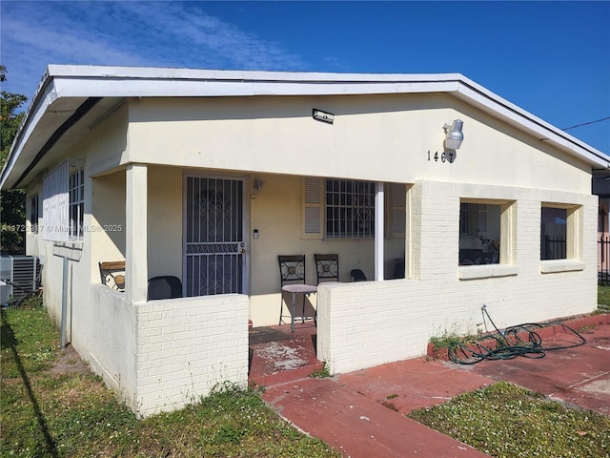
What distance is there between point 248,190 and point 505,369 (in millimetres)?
4452

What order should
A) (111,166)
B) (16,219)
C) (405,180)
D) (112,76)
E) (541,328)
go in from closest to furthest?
1. (112,76)
2. (111,166)
3. (405,180)
4. (541,328)
5. (16,219)

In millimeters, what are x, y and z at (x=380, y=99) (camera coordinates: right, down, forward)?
(1020, -1738, 6223)

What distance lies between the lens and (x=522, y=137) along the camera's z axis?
321 inches

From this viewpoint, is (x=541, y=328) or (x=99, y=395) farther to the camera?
(x=541, y=328)

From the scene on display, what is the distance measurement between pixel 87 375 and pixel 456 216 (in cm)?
548

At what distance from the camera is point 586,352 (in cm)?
712

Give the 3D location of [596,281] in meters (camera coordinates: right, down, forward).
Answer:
(6.15, 1.10, 9.77)

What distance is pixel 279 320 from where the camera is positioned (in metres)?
7.64

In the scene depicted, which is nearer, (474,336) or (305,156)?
(305,156)

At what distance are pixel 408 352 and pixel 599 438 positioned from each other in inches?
101

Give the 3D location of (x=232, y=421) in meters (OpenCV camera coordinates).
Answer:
(-0.67, 1.75, 4.22)

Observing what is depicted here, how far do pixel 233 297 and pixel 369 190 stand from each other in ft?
15.2

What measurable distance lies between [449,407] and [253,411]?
1.98m

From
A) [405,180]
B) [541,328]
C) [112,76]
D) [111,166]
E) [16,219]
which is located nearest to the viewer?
[112,76]

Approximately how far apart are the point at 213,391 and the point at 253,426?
775 mm

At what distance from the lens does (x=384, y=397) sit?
499 cm

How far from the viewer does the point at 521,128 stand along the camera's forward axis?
26.1 ft

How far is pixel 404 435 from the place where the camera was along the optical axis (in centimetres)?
406

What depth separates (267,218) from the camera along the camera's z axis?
746 cm

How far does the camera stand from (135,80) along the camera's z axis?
4156 millimetres

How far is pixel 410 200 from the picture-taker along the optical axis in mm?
6645
